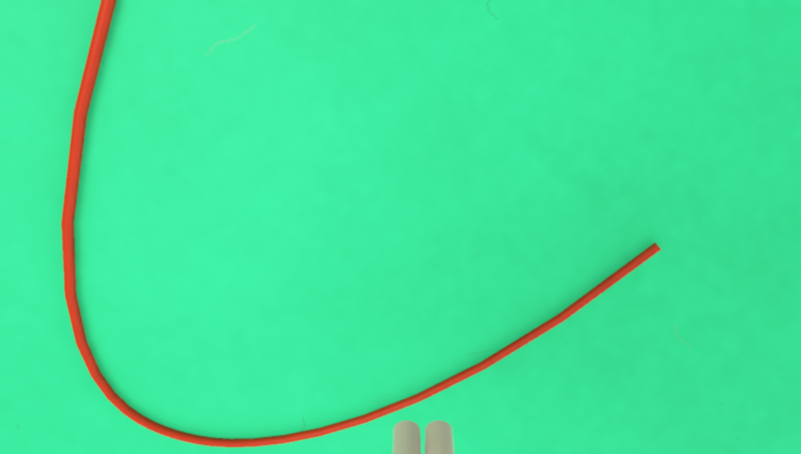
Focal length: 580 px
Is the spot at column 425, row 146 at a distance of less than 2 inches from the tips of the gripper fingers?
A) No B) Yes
A
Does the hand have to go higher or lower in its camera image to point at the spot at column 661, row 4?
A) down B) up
B
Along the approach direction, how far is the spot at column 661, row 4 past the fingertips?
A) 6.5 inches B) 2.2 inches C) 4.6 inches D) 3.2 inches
C
